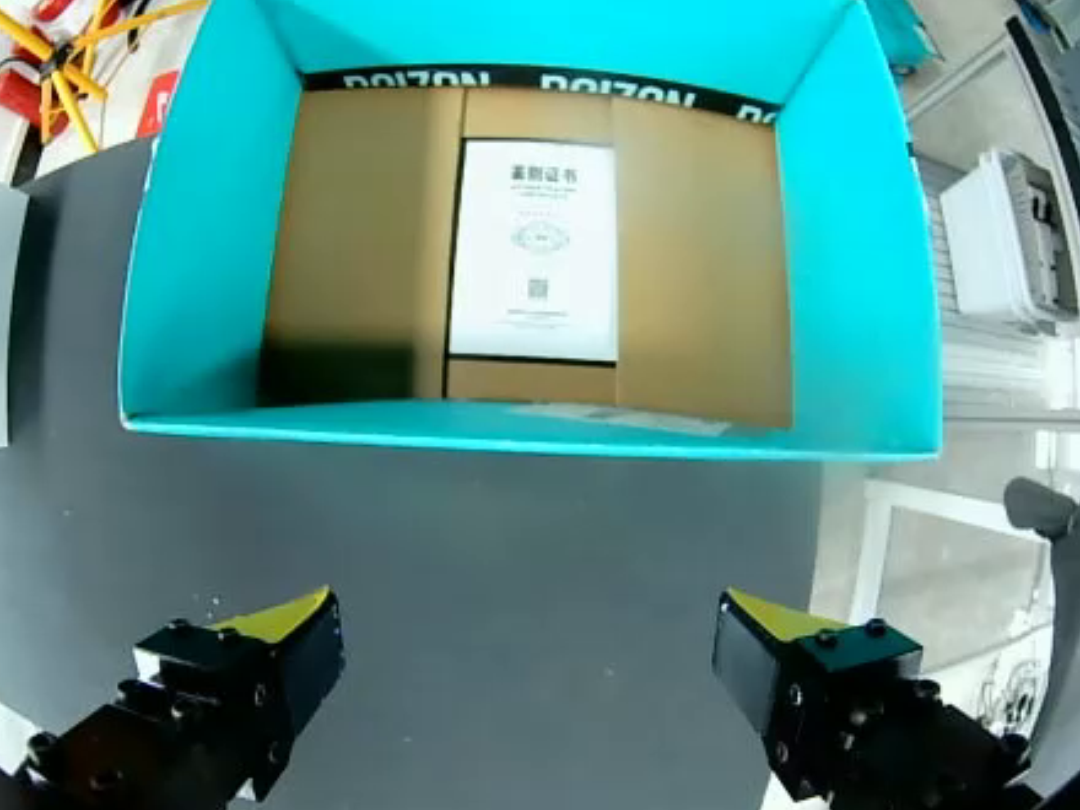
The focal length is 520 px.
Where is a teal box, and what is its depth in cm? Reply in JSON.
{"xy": [200, 180], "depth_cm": 23.2}
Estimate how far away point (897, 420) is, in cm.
23.3
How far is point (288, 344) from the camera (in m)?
0.341
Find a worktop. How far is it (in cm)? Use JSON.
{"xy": [531, 551], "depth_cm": 35.0}
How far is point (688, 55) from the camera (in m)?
0.287
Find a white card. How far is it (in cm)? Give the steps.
Location: (536, 246)
Edges: (456, 248), (615, 254)
Apparent span = √((615 - 456)² + (254 - 248)²) = 159 px
True span ≈ 11.2 cm
Depth = focal length · true span / apparent span = 520 · 11.2 / 159 = 36.6 cm
